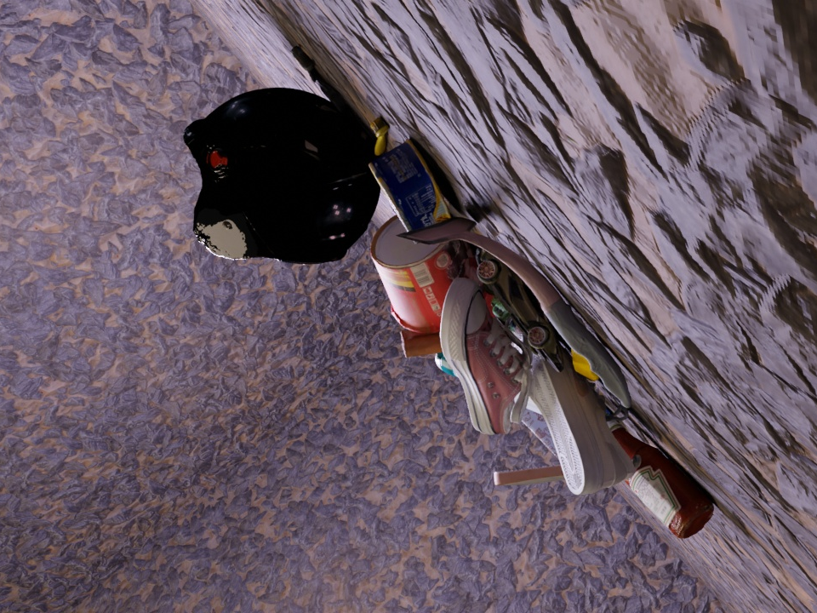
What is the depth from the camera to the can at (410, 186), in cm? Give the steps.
Edges: (389, 149), (430, 226)
Actual size across the view ~ 9.1 cm
Size in pixels = sqrt((430 - 389)**2 + (226 - 149)**2) = 87 px
Focal length ~ 780 px
Depth = focal length * actual size / size in pixels = 780 * 9.1 / 87 = 81.6 cm
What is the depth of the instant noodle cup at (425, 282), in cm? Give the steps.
Edges: (456, 242), (418, 334)
Actual size across the view ~ 12.4 cm
Size in pixels = sqrt((456 - 418)**2 + (334 - 242)**2) = 100 px
Depth = focal length * actual size / size in pixels = 780 * 12.4 / 100 = 96.7 cm
